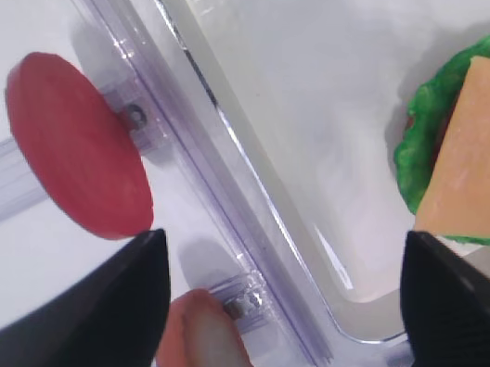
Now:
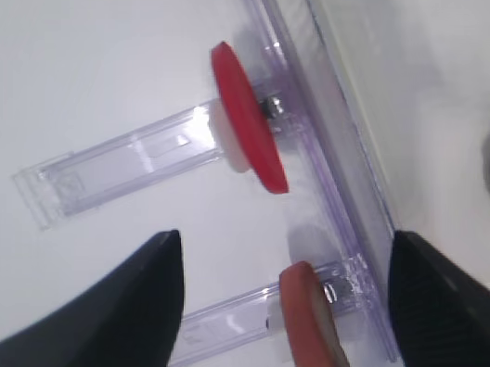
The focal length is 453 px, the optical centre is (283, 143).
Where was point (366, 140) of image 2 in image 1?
[253, 142]
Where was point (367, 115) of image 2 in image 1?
[251, 113]
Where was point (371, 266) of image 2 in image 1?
[278, 275]
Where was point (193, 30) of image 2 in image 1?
[12, 29]
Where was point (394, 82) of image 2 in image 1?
[279, 71]
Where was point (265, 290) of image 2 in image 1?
hidden
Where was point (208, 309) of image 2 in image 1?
hidden
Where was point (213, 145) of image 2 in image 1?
hidden
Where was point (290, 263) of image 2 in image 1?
[186, 285]
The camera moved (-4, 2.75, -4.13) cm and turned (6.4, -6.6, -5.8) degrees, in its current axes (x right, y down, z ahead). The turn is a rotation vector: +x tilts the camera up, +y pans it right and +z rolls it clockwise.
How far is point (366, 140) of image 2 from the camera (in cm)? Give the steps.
In image 1: (253, 142)
Lens distortion: small
Without the rotation = (253, 142) rotated by (-6.4, 6.6, 5.8) degrees = (303, 192)
Shift in x = 303 - 366 = -63 px
Pixels from centre = 303 - 283 = 20 px
Depth = (focal length * move right - pixels from centre * move ahead) / shift = (453 * (-4) - 20 * (-4.13)) / (-63) = (-1812 - (-82.6)) / (-63) = -1729.4 / (-63) = 27.5 cm
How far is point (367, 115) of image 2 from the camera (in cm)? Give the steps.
In image 1: (251, 113)
Lens distortion: small
Without the rotation = (251, 113) rotated by (-6.4, 6.6, 5.8) degrees = (304, 163)
Shift in x = 304 - 367 = -63 px
Pixels from centre = 304 - 283 = 21 px
Depth = (focal length * move right - pixels from centre * move ahead) / shift = (453 * (-4) - 21 * (-4.13)) / (-63) = (-1812 - (-86.73)) / (-63) = -1725.27 / (-63) = 27.4 cm
